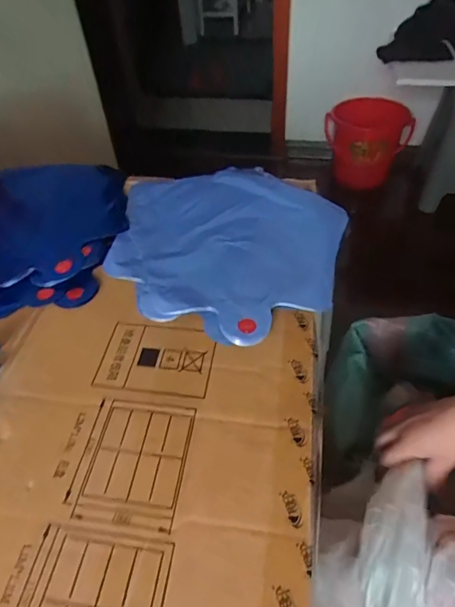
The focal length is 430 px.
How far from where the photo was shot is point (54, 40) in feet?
3.435

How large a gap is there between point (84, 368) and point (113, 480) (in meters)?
0.098

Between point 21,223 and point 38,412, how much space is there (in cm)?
24.6

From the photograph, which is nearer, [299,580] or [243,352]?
[299,580]

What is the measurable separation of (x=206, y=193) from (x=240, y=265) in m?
0.135

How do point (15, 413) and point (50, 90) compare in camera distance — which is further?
point (50, 90)

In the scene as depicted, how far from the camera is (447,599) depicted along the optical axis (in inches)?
14.21

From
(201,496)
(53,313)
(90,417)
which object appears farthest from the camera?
(53,313)

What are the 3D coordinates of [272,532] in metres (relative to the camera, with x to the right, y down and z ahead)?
(0.027, 0.138, 0.259)

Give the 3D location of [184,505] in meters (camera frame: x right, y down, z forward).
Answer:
(-0.027, 0.129, 0.272)

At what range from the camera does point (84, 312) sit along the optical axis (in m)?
0.387

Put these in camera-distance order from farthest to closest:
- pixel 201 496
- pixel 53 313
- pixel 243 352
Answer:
pixel 53 313, pixel 243 352, pixel 201 496

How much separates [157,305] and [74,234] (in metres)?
0.136

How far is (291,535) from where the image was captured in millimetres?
258

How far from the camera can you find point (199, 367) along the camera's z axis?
0.341m

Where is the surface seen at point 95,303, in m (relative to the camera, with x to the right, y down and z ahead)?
(-0.122, 0.000, 0.396)

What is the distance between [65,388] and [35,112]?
1.164m

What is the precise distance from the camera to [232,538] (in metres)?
0.259

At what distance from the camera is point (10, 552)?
25.6 centimetres

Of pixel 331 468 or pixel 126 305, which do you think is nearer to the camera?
pixel 126 305

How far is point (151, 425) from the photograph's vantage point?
1.015 feet

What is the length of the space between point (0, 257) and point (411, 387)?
718mm

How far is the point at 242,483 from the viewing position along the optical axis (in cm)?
28.1
